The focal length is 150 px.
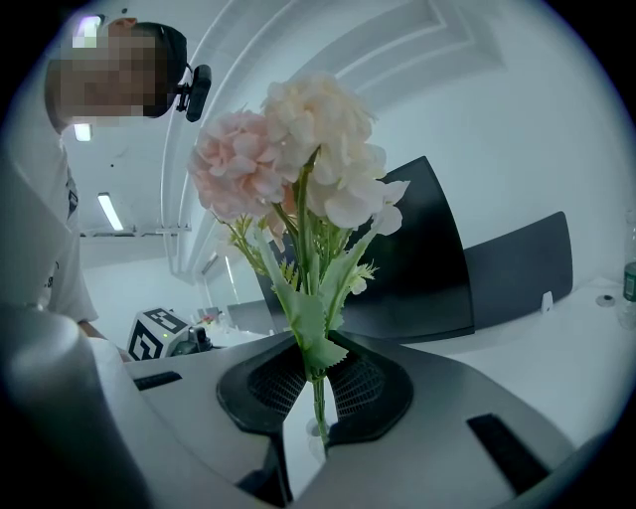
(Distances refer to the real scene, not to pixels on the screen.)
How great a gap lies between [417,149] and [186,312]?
3.953 m

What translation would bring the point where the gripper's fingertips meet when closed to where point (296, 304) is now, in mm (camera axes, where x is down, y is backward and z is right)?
(-25, 26, -5)

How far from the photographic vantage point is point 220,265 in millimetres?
1938

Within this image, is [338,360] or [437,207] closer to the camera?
[338,360]

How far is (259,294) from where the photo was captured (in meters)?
1.319

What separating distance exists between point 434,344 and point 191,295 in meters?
3.835

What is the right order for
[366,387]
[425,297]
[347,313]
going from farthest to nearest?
1. [347,313]
2. [425,297]
3. [366,387]

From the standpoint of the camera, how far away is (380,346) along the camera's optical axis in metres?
0.069

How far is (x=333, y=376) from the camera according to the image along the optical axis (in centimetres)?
8.7

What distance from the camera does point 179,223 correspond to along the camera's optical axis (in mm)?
1289

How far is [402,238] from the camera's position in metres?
0.259

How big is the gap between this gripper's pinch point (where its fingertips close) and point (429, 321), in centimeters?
28.6

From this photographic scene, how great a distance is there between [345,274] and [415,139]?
55.7cm

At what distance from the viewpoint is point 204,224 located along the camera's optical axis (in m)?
1.466

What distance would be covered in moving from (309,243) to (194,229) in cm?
218.4

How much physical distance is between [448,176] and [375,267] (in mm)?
373

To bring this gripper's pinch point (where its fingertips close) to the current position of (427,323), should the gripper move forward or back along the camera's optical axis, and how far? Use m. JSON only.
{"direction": "forward", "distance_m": 0.146}

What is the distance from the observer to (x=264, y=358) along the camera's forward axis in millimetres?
61

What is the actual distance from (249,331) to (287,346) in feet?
3.843

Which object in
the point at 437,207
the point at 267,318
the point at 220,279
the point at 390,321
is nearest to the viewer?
the point at 437,207

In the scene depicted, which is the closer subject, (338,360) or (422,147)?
(338,360)

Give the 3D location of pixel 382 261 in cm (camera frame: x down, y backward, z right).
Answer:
(1.6, -28.8, 12.8)

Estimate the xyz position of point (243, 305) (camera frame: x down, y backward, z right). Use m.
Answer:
(0.370, -0.977, -0.531)

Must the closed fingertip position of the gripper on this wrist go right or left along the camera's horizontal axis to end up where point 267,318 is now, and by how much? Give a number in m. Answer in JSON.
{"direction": "left", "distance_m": 0.290}

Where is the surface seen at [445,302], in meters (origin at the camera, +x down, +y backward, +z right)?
(0.093, -0.228, 0.242)

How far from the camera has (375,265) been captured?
0.298m
